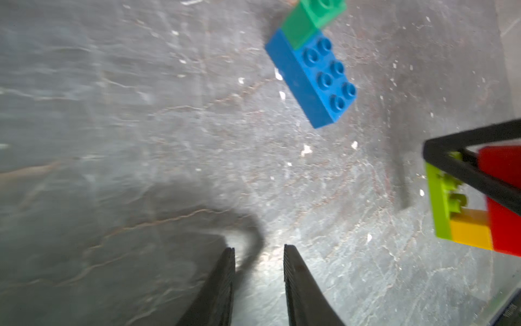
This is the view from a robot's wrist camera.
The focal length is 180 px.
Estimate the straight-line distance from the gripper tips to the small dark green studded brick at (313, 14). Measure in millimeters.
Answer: Roughly 119 millimeters.
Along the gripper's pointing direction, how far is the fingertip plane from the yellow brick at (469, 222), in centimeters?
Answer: 3.0 centimeters more.
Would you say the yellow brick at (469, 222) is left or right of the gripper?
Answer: Pretty sure it's right.
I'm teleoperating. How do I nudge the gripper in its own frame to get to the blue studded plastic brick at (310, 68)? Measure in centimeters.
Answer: Move the gripper 3.1 centimeters right, 8.2 centimeters up and 6.1 centimeters forward.
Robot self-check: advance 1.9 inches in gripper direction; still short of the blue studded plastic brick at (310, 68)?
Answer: yes
